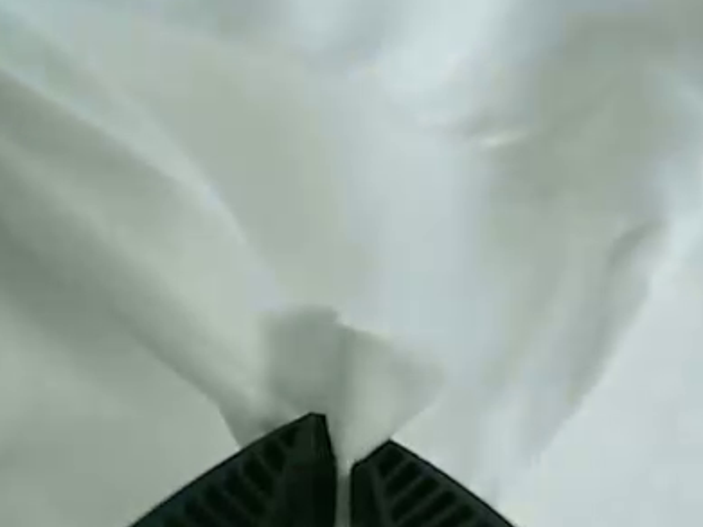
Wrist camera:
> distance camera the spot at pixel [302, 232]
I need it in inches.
The camera is 6.0 in from the spot at pixel [302, 232].
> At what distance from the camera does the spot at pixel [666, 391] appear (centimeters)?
16.3 cm from the camera.
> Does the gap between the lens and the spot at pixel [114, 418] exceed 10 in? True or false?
False.
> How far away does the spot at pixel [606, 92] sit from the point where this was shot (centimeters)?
It's roughly 15.8 cm from the lens.
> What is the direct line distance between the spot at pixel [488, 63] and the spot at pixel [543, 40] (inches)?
Best guess: 0.5 in.
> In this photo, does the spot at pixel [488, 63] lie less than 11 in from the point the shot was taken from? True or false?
True.
